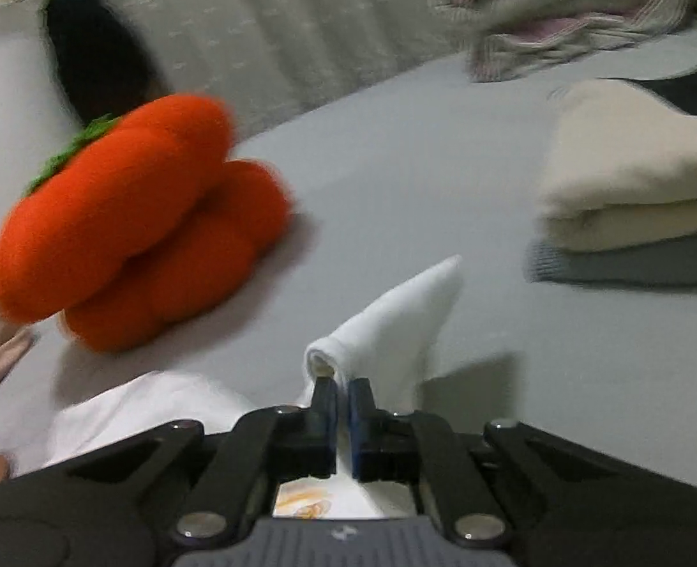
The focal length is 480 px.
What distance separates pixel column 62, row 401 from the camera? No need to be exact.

0.5 metres.

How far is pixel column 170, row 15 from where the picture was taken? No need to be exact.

1.8 metres.

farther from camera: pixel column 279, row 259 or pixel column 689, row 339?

Pixel column 279, row 259.

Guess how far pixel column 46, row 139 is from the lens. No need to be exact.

1.7 metres.

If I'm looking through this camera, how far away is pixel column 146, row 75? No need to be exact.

1.9 metres.

